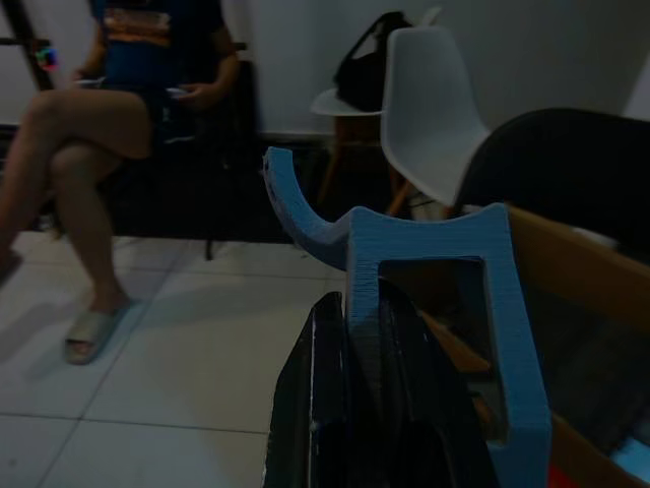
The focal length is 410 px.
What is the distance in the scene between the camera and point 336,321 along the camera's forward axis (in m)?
0.086

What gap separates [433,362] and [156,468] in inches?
39.99

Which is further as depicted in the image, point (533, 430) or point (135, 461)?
point (135, 461)

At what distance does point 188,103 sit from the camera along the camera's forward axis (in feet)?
4.238

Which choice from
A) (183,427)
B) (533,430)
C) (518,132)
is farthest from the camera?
(183,427)

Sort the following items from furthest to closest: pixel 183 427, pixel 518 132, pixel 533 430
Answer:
pixel 183 427
pixel 518 132
pixel 533 430

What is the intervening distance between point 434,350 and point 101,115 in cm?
119.0

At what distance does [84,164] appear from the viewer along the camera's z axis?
1050mm

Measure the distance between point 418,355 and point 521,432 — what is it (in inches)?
1.25

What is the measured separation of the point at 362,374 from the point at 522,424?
0.035m

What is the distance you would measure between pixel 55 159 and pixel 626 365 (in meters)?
1.173

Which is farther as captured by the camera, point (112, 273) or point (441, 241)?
point (112, 273)

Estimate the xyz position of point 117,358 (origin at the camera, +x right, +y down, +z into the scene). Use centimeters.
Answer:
(-56.2, 33.4, 112.1)

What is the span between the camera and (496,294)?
9.1 cm

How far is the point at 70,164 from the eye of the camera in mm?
1025

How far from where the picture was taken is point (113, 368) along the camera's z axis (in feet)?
3.597

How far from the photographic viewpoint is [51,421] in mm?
971

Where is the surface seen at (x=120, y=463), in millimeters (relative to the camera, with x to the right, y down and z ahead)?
(-441, 493, 892)

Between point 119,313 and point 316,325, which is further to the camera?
point 119,313

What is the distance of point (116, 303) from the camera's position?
3.984 feet

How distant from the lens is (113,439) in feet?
3.074

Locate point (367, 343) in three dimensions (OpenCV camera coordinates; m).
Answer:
(0.009, 0.022, 0.084)

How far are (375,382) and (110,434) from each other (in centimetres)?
109.0
